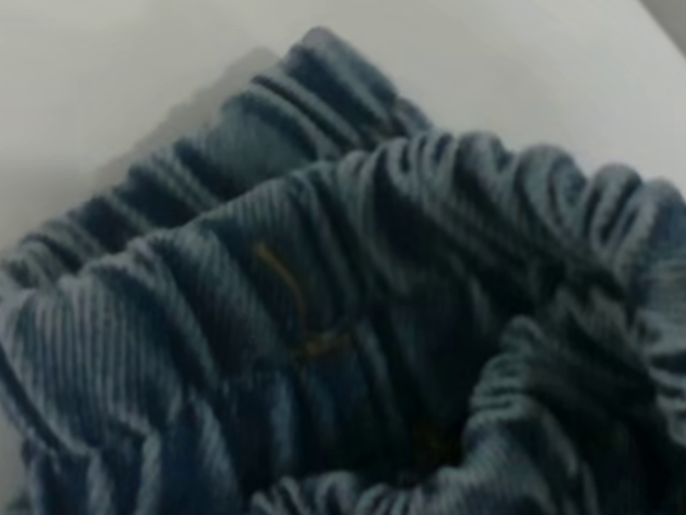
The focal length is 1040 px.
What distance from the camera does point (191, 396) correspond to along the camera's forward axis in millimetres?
127

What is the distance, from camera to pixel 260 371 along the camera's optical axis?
0.426 ft

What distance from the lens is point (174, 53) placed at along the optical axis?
0.17m

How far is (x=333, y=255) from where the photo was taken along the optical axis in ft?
0.43

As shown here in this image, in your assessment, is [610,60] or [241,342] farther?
[610,60]

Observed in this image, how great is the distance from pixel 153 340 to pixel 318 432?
23 mm

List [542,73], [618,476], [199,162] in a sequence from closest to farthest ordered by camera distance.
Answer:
[618,476] < [199,162] < [542,73]

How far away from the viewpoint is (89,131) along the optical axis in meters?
0.16

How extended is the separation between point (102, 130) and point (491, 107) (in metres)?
0.08

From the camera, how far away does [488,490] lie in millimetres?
105

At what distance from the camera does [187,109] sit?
0.553ft

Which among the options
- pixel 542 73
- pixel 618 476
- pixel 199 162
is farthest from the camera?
pixel 542 73

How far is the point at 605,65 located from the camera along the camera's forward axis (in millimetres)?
235

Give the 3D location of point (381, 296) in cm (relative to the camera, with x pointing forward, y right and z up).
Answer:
(13.2, 0.5, -0.5)

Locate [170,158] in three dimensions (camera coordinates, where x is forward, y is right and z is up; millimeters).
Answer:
(151, -24, 14)

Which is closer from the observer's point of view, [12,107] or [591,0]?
[12,107]

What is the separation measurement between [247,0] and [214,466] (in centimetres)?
8.8

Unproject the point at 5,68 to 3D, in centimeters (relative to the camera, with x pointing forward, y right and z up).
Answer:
(15.3, -4.7, 2.7)

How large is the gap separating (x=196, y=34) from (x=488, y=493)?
0.10 m

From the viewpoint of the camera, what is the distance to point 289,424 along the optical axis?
5.06 inches

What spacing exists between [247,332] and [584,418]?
4.3 centimetres

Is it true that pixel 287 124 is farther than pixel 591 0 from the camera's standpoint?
No
